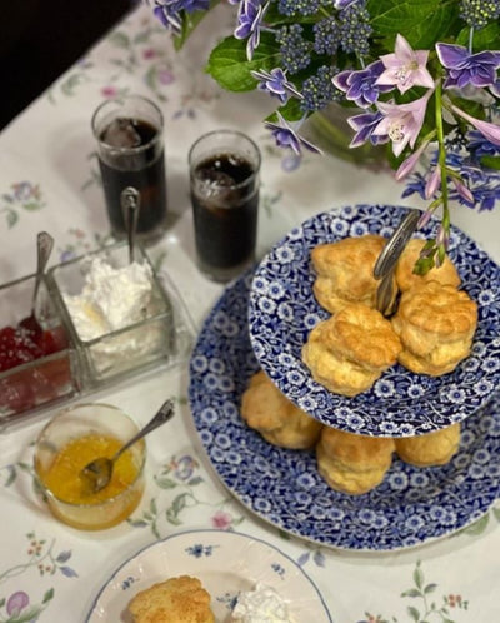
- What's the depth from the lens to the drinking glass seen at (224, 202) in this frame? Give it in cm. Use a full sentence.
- In this image, the depth of the drinking glass seen at (224, 202) is roughly 111.7cm.
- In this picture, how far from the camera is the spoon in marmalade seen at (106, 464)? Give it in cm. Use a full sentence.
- Measured from the camera, the spoon in marmalade seen at (106, 464) is 105.2cm away.
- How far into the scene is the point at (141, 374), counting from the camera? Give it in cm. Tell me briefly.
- The point at (141, 374) sits 112.7cm from the camera.
